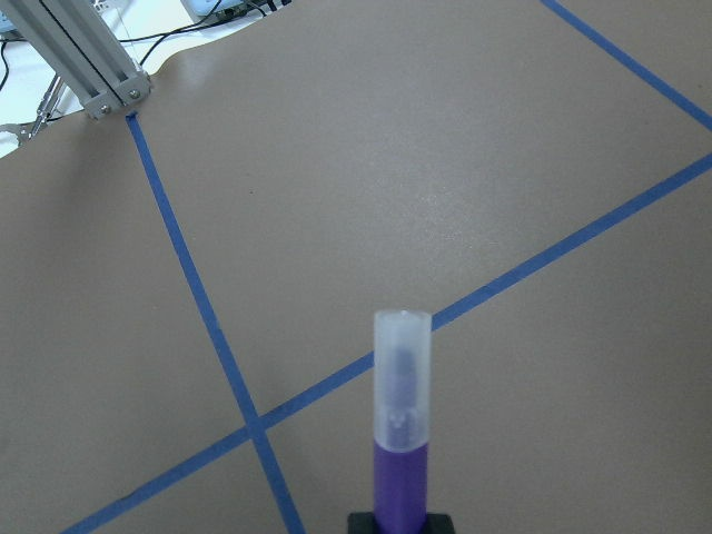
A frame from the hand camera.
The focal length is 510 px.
### Which sits in front relative to the camera, pixel (640, 493) or pixel (193, 416)?
Pixel (640, 493).

